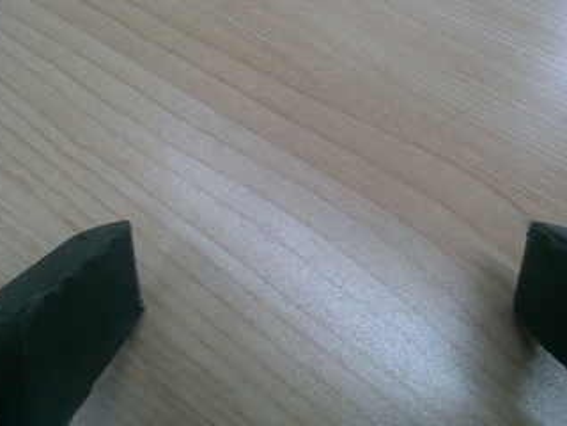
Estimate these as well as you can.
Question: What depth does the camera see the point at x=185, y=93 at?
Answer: Around 12.8 cm

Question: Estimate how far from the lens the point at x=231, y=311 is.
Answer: Around 9.8 cm

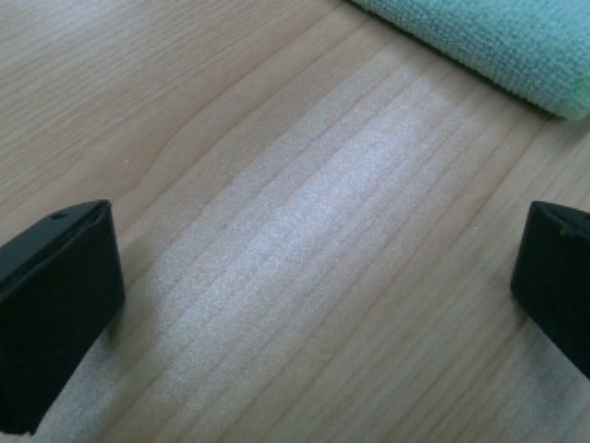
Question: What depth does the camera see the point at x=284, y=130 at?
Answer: Around 11.3 cm

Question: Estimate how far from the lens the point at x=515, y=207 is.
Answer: Around 10.6 cm

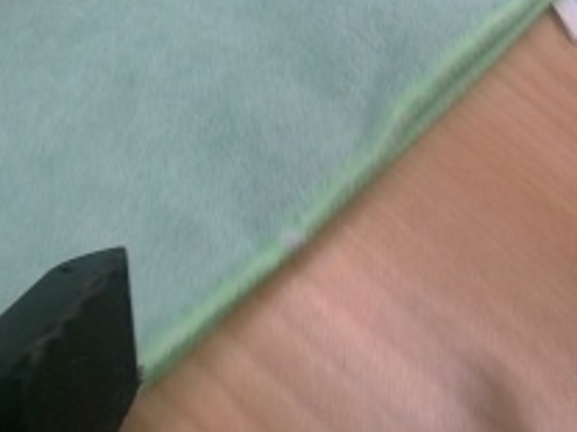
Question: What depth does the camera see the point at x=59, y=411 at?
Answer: Around 7.0 cm

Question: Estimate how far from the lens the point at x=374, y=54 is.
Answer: Around 15.9 cm

